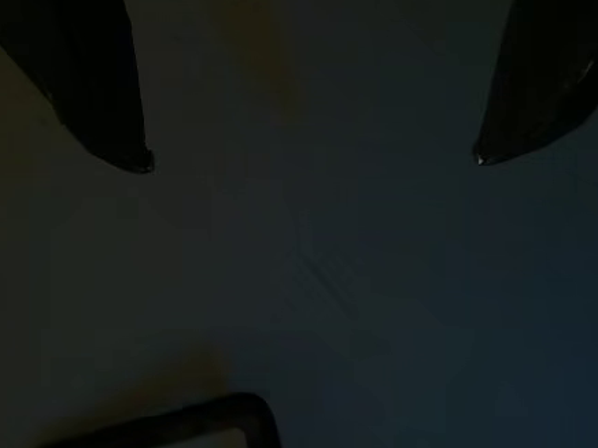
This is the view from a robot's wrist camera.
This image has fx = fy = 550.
**Is the spot at pixel <239, 419> nearer to the point the photo was taken from than the spot at pixel <546, 92>?**
no

**From this vantage point, how far off is the spot at pixel <206, 359>?**
156 mm

**Give the 3D distance separating the spot at pixel <206, 359> and the spot at pixel <239, 419>.**
19 mm

**Need depth of the spot at pixel <277, 229> from the camera.**
176 mm

**distance from camera to the spot at pixel <169, 417>?**
148 mm

